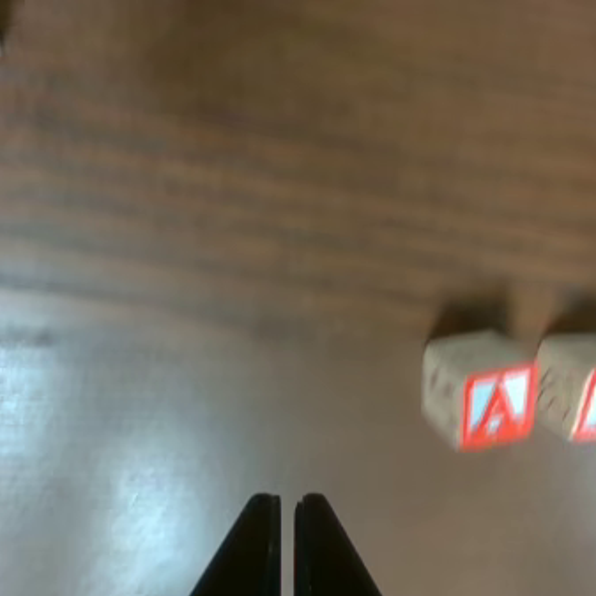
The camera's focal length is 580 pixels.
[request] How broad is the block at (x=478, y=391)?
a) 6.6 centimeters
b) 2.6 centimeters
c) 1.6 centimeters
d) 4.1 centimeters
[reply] d
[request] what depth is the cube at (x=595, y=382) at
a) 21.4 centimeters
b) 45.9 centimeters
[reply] a
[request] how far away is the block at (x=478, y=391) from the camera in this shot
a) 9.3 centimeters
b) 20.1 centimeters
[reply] b
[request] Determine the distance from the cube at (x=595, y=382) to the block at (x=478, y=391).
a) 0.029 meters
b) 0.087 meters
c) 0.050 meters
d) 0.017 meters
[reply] c
